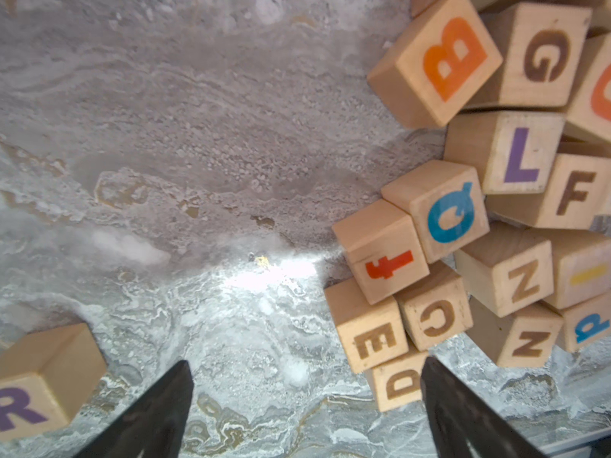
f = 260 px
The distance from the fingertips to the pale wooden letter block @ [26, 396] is 115 mm.
